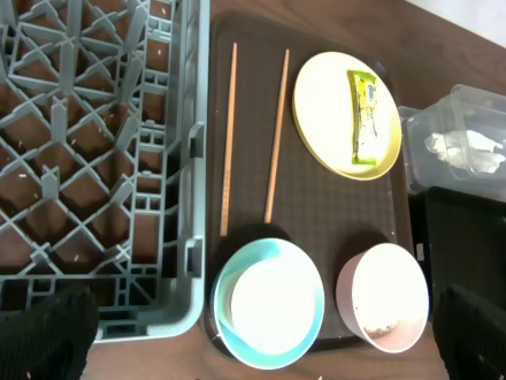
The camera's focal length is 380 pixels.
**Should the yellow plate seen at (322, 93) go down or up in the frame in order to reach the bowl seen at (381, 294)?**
Down

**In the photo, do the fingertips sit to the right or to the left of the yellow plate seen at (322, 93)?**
Left

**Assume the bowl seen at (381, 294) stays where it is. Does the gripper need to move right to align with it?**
Yes

